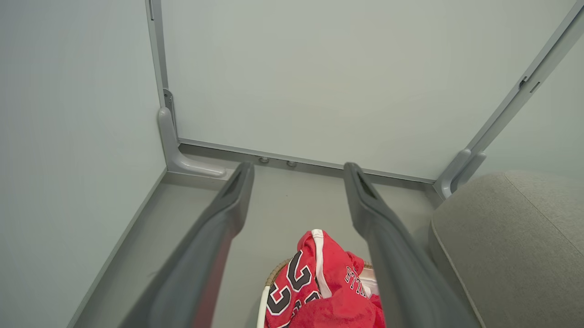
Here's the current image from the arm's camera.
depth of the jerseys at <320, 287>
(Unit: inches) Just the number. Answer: 14.0
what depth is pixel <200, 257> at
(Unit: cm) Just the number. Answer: 6.2
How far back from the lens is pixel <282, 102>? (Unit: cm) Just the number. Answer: 63.0
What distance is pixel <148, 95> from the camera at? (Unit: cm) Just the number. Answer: 44.1
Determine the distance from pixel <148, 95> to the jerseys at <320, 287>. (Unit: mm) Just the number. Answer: 485
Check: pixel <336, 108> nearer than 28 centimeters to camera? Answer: Nope
